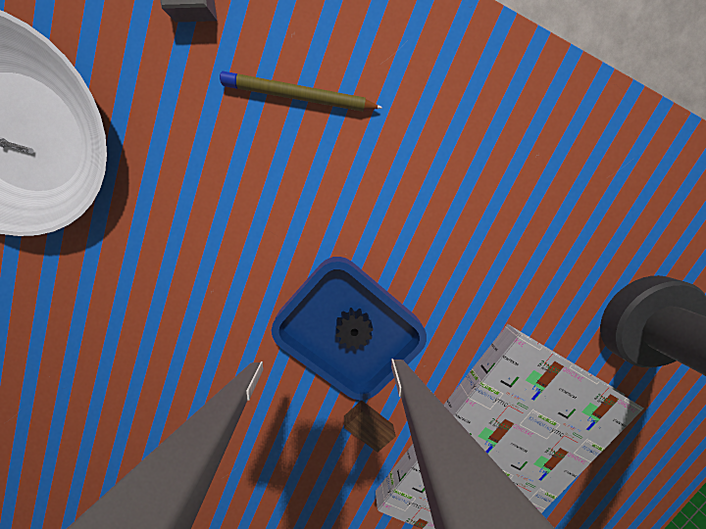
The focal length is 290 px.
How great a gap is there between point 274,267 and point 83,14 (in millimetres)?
223

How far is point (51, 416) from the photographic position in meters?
0.289

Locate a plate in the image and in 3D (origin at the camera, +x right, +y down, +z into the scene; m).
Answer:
(48, 127), at (-0.230, -0.103, 0.220)

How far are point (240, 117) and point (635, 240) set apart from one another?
364 mm

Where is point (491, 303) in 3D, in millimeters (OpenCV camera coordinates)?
(133, 37, 279)

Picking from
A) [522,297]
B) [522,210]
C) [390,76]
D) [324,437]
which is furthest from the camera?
[324,437]

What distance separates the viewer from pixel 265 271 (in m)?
0.261

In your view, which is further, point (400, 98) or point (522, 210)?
point (522, 210)

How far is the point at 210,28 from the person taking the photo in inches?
8.34

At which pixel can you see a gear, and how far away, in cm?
(354, 323), 25.6 cm

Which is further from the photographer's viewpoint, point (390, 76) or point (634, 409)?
point (634, 409)

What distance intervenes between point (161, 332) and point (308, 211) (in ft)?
0.588

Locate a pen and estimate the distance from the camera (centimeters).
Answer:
(296, 91), 21.6 centimeters

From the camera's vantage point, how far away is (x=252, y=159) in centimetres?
23.6

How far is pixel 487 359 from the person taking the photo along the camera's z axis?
0.934ft

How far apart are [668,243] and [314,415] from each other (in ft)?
1.247

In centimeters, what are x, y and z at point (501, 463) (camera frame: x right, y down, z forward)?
(15.5, 20.9, 30.4)

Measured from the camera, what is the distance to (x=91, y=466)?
307 mm

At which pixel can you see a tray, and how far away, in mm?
[320, 322], 273 mm

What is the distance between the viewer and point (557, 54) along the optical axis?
0.226 meters

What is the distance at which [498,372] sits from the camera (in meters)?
0.275

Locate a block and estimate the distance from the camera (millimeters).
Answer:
[369, 426], 290 millimeters

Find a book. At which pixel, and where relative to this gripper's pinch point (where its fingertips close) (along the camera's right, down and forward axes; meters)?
(521,424), offset (0.182, 0.110, 0.145)
